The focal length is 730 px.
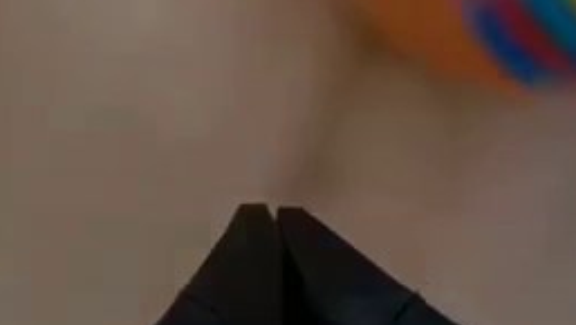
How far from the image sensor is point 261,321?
2.78 inches

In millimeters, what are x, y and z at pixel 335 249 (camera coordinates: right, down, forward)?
(5, 11, 90)

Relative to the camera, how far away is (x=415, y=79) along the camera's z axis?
15.6 centimetres

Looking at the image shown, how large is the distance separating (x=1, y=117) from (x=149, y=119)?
0.089 ft

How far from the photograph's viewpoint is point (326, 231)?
0.318ft

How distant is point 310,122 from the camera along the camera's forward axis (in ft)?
0.49

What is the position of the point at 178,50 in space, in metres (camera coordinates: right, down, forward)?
(-0.021, -0.021, 0.137)

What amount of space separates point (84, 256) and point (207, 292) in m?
0.07

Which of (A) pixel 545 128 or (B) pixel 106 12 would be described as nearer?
(B) pixel 106 12

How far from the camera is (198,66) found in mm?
138

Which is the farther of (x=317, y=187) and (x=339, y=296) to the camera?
(x=317, y=187)

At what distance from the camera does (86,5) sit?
0.424 feet

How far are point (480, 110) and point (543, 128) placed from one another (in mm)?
17

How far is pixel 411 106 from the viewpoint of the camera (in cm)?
15.6

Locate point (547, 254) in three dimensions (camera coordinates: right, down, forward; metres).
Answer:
(0.059, 0.021, 0.173)

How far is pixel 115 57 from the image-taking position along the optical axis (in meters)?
0.13

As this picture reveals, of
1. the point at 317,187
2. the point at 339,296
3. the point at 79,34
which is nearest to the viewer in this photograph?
the point at 339,296

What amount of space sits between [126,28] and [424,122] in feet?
0.22

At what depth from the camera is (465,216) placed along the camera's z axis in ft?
0.54

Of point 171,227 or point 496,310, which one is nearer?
point 171,227

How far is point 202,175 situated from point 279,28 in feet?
0.11

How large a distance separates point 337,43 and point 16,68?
0.06m

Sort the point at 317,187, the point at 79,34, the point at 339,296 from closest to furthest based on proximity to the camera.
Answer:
the point at 339,296
the point at 79,34
the point at 317,187
